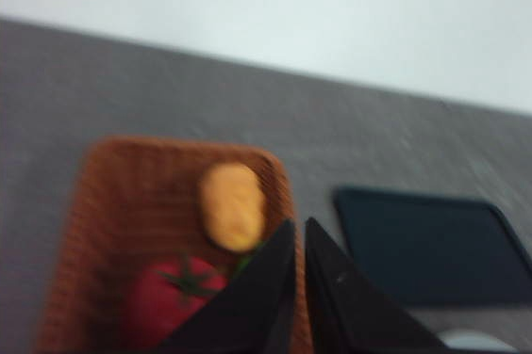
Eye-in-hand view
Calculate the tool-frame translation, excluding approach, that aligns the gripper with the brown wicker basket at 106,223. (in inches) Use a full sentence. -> The sideways and vertical offset from the gripper's axis to the brown wicker basket at 106,223 is 7.0 in to the left and 5.7 in down.
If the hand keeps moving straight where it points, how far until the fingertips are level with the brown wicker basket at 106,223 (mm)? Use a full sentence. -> The approach-axis offset between the TCP and the brown wicker basket at 106,223 is 229 mm.
